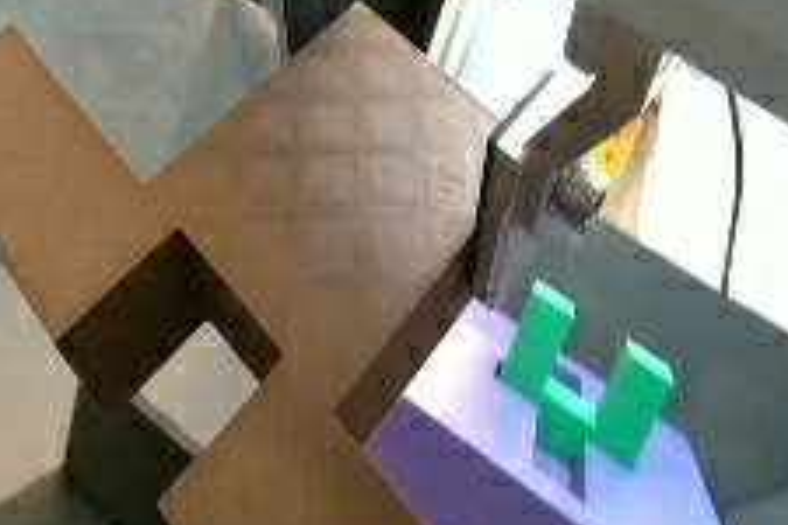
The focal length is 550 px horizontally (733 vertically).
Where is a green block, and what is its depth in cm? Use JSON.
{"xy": [548, 316], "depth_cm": 37.6}
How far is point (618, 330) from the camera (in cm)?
55.9
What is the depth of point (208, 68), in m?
0.587
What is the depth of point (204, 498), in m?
0.141
